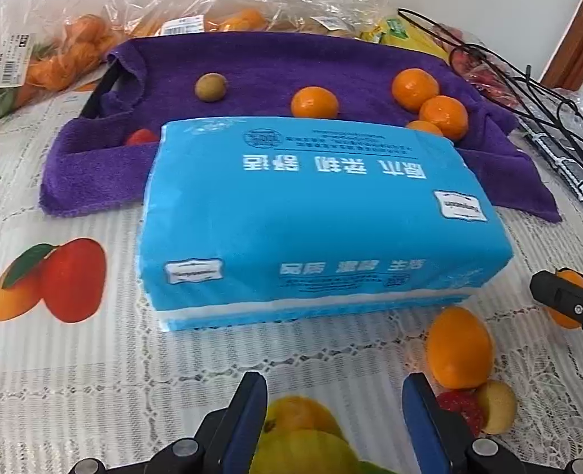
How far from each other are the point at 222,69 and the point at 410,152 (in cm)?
24.0

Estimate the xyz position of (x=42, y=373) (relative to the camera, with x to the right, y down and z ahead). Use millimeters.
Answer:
(-123, 58, 126)

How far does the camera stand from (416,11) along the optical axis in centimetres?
42.2

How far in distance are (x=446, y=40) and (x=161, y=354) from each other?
18.19 inches

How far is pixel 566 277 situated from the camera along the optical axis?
16.2 centimetres

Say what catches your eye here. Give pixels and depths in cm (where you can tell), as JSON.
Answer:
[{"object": "small yellow fruit", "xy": [495, 407], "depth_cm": 12.1}, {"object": "small red fruit", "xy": [462, 408]}]

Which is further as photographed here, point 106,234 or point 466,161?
point 466,161

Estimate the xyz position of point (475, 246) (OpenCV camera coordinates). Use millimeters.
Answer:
(76, 2, 130)

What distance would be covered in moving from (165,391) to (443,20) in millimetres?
588

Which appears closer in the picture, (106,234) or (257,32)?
(106,234)

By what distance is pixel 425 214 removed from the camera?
0.132m

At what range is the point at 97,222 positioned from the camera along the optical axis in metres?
0.184

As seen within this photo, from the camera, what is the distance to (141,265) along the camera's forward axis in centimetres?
10.7

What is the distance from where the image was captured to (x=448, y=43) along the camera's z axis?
1.217ft

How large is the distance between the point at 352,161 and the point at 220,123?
6.2 cm

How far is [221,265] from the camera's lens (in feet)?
0.367

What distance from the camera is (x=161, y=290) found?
116 millimetres

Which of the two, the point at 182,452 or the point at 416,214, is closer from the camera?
the point at 182,452
